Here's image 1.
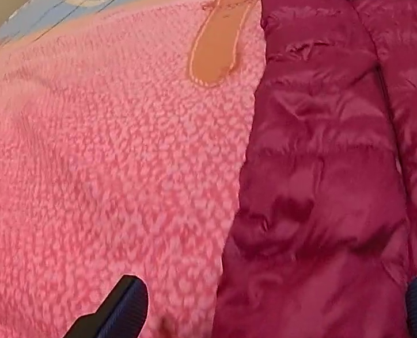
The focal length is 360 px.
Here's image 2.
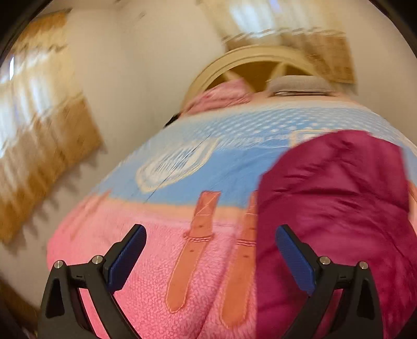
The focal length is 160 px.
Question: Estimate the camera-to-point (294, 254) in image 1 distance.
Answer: 11.9 cm

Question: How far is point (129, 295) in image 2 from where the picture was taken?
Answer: 20.3 cm

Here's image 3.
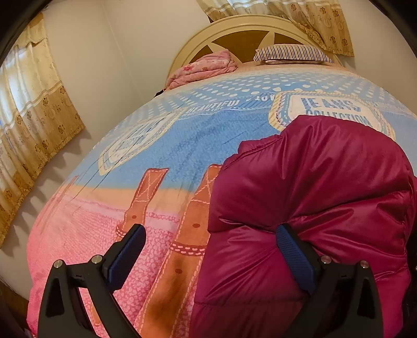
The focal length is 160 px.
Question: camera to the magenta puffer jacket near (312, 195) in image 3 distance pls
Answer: 8.5 cm

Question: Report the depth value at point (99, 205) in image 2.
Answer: 48.7 cm

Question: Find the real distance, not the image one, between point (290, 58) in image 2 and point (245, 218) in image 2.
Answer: 164.1 cm

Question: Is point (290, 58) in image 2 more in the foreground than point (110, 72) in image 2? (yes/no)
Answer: yes

